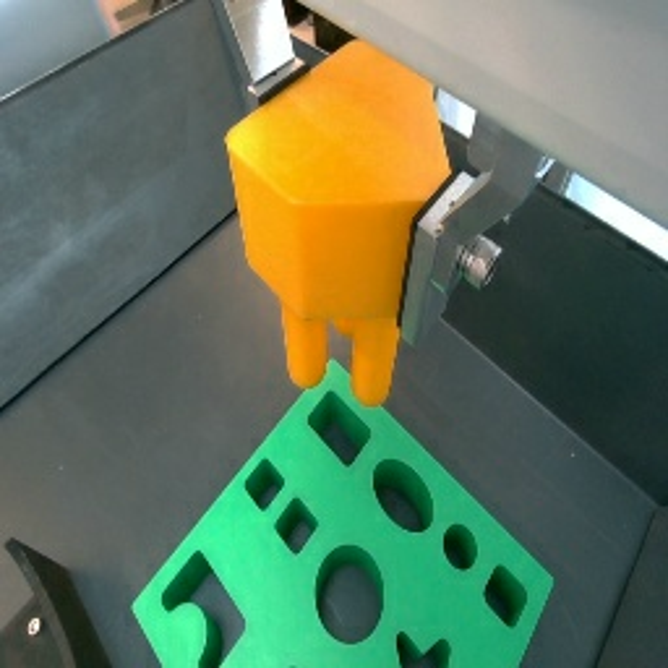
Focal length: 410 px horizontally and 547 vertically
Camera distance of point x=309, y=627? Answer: about 29.6 cm
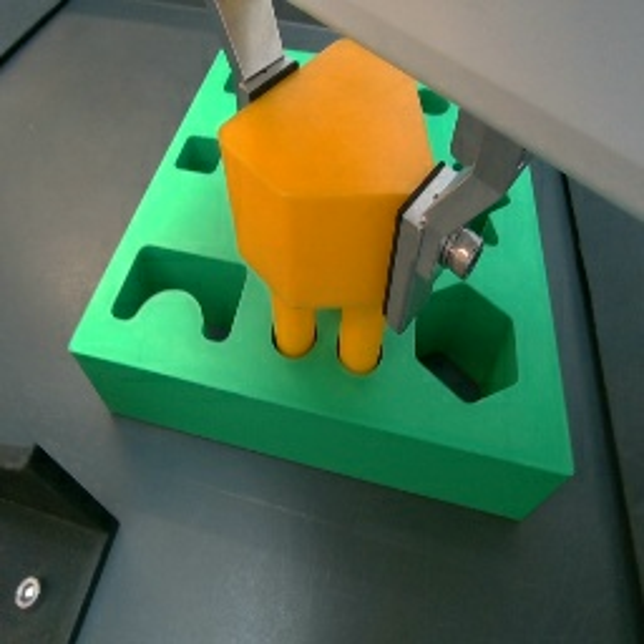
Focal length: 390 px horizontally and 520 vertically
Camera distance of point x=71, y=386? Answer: about 23.0 cm
